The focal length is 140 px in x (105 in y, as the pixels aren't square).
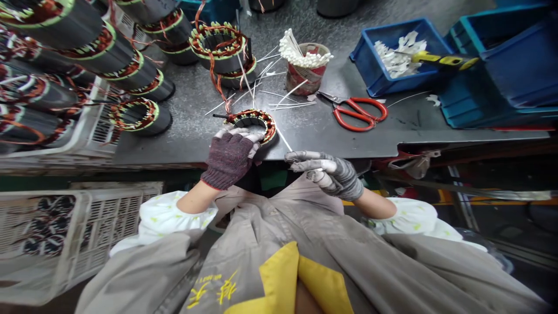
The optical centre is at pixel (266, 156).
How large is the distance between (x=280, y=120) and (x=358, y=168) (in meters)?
0.68

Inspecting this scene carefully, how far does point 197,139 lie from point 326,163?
1.060 ft

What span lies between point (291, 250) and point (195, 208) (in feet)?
0.61

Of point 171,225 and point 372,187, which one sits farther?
point 372,187

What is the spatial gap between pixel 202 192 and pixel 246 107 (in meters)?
0.30

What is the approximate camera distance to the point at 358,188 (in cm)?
23.5

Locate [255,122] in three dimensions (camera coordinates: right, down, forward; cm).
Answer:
(-2.9, -11.5, 34.9)

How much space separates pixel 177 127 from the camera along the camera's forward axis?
0.38m

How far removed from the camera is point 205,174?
25.5cm

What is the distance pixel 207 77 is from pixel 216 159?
0.37 meters

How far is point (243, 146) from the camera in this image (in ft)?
0.77

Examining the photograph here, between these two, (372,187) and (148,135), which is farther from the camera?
(372,187)

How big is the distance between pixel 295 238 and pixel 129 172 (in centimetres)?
127.8

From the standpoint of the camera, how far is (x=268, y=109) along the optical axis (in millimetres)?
366

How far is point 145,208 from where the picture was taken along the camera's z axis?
0.801 ft

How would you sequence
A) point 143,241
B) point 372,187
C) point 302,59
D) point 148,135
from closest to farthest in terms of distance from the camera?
point 143,241 < point 302,59 < point 148,135 < point 372,187

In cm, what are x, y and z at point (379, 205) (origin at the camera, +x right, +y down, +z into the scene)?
(20.0, 11.3, 24.6)

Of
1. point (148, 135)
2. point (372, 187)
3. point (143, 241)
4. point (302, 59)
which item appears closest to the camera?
point (143, 241)

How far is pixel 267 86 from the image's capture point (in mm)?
382

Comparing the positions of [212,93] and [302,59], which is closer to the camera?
[302,59]

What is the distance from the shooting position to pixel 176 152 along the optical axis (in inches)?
14.21

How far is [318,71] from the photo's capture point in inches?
11.41

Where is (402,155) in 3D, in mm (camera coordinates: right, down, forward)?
(544, -8, 557)
